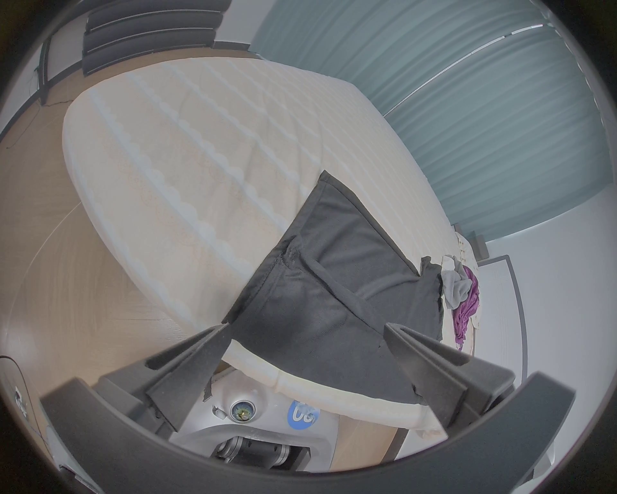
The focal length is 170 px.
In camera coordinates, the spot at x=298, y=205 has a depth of 23.9cm.
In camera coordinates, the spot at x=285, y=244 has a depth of 20.6cm.
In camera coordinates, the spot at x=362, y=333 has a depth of 23.3cm.
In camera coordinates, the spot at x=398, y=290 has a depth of 33.2cm.
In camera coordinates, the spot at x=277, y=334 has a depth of 16.7cm.
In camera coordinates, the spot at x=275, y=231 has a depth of 20.7cm.
